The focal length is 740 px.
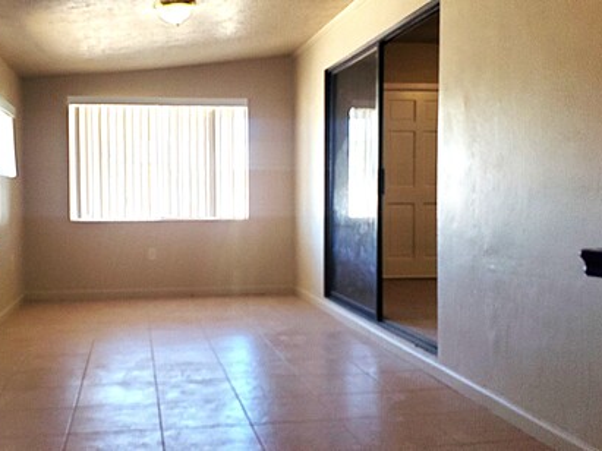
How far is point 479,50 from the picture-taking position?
128 inches

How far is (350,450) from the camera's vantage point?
2.70 meters

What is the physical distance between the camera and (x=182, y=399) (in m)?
3.31

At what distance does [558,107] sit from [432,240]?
4977 mm

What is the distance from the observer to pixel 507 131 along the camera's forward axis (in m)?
3.00

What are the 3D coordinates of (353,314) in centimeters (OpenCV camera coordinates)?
(36, 62, 518)

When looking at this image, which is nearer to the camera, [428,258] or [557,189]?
[557,189]

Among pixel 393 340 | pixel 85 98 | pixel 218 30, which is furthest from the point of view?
pixel 85 98

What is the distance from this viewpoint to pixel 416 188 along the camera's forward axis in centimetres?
752

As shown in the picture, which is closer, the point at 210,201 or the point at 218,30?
the point at 218,30

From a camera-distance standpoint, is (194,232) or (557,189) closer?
(557,189)

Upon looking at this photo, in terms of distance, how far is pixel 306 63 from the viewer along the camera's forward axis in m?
6.35

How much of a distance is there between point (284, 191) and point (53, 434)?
4.31 m

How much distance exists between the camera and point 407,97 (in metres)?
7.51

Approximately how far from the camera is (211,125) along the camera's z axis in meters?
6.82

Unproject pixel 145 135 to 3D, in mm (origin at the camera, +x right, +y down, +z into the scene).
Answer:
(-1411, -818, 6692)

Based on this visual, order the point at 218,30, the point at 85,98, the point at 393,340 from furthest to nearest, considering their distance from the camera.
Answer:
1. the point at 85,98
2. the point at 218,30
3. the point at 393,340

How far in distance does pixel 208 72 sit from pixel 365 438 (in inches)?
182

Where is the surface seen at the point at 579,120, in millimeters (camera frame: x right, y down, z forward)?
(929, -350, 2530)

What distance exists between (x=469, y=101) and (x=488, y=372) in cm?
119

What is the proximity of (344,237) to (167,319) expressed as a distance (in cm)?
145

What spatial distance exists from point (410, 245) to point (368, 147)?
2787 millimetres

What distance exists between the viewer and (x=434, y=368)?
12.3 feet
